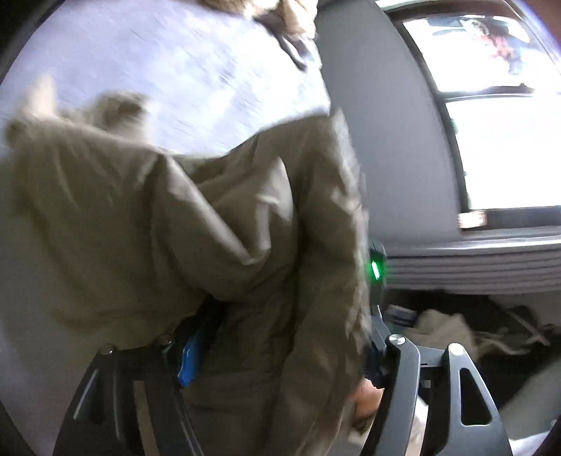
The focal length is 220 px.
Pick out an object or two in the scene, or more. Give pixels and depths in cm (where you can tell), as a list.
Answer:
- floor [529, 393]
- beige puffer jacket [147, 225]
- green light [375, 270]
- lavender bedspread [195, 71]: 23.9 cm

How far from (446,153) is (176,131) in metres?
1.083

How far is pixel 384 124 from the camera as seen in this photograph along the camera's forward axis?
2.934 feet

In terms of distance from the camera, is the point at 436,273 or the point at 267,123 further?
the point at 436,273

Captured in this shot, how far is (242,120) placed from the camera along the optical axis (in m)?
0.316

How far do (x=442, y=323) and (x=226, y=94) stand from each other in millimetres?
1008

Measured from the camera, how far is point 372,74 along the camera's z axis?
2.683 feet

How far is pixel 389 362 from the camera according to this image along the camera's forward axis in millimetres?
68

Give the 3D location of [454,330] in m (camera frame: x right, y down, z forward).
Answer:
(0.668, 0.348, 0.576)

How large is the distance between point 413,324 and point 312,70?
108.1 cm

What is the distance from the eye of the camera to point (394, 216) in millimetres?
1017

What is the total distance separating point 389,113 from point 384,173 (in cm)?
32.2

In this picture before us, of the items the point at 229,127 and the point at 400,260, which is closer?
the point at 229,127

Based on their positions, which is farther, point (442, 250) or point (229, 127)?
point (442, 250)

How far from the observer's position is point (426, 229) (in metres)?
0.920

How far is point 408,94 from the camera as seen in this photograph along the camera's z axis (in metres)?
0.749

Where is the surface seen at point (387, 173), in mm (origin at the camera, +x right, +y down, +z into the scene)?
(552, -341, 975)

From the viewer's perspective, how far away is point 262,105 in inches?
13.93
